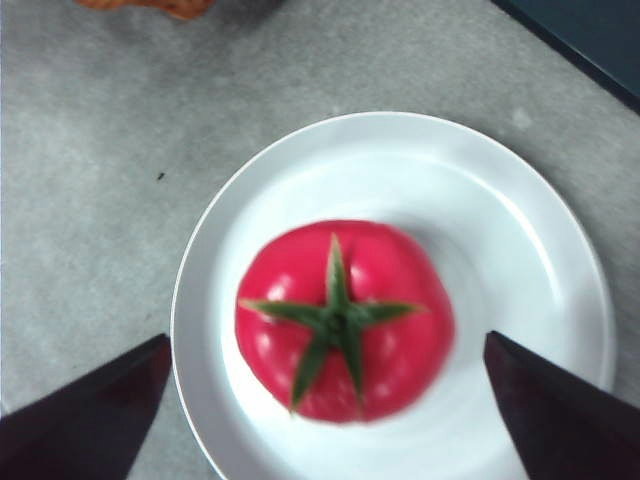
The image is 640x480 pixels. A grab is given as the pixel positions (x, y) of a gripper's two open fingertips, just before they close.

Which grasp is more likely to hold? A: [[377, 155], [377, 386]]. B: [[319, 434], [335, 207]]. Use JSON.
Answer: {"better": "B", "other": "finger_hits_object"}

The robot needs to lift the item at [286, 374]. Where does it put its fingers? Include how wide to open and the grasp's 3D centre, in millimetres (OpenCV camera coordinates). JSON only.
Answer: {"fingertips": [[344, 444], [352, 201]], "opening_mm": 90, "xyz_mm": [8, 30, 170]}

